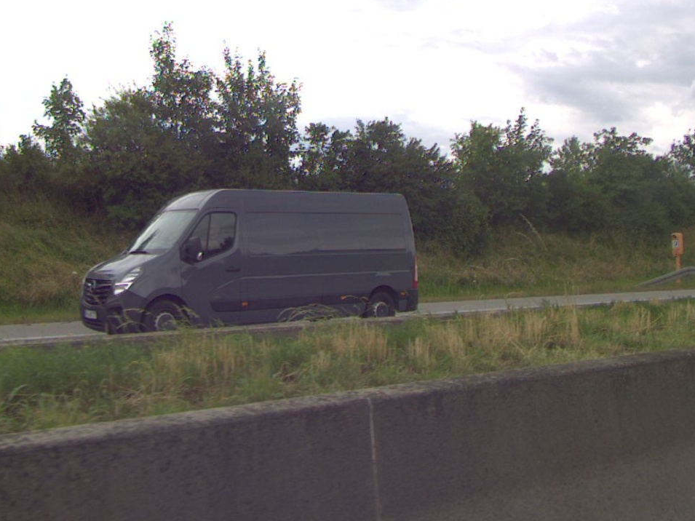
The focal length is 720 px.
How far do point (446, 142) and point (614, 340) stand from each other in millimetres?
29185

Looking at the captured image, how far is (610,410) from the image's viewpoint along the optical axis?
387cm

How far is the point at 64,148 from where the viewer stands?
73.9 feet

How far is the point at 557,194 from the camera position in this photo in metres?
36.8

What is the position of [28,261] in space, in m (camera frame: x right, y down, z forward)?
(-8.49, 0.05, 18.10)

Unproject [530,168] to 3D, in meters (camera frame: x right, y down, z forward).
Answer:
(8.67, -4.33, 36.62)

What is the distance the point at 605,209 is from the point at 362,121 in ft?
49.9

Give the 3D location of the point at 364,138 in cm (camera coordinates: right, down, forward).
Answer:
(66, -491, 3036)

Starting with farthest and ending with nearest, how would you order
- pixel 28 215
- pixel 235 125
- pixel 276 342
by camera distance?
pixel 235 125, pixel 28 215, pixel 276 342

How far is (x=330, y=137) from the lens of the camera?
2961 centimetres

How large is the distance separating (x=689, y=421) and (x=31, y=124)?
883 inches

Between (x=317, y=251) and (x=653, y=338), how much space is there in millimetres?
8012

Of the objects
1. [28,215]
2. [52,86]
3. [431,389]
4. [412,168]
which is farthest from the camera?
[412,168]

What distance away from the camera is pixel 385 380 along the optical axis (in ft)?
10.6

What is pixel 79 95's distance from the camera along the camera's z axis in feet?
74.0

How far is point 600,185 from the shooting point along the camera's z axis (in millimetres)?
40896

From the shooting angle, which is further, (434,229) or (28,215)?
(28,215)

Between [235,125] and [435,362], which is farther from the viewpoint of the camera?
[235,125]

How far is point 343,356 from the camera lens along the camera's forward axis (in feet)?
12.0

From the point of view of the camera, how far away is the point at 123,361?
316cm

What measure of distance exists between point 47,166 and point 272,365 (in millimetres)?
20612

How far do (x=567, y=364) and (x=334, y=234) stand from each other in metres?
9.10
